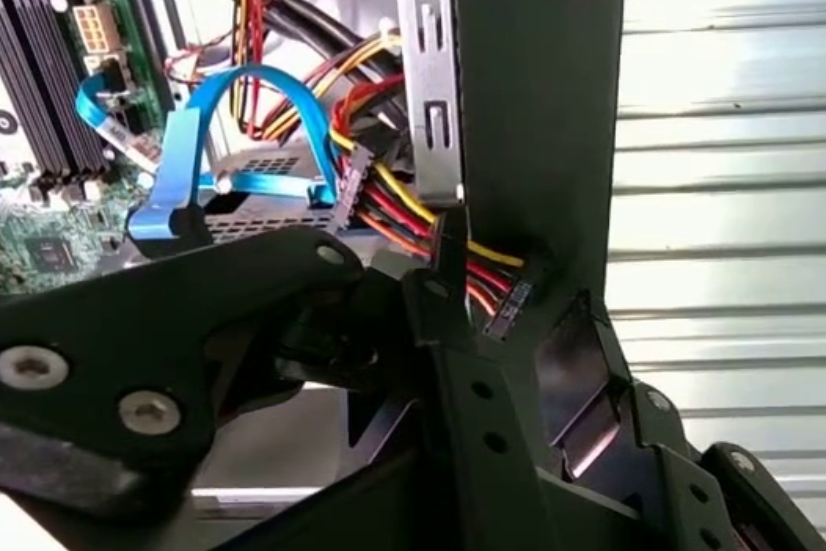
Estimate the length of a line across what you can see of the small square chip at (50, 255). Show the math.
Physical span ≈ 2.4 cm
Edge pixels: (30, 255), (73, 255)
Span in the image = 73 − 30 = 43 px
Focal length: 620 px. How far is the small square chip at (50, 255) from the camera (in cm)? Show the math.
Distance from the camera = focal length × physical span ÷ span in the image = 620 × 2.4 ÷ 43 = 34.6 cm
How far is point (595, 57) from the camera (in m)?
0.14
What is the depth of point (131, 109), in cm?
30.1
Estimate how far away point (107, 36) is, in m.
0.28
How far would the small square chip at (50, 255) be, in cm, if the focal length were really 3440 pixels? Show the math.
Distance from the camera = focal length × physical span ÷ span in the image = 3440 × 2.4 ÷ 43 = 192.0 cm
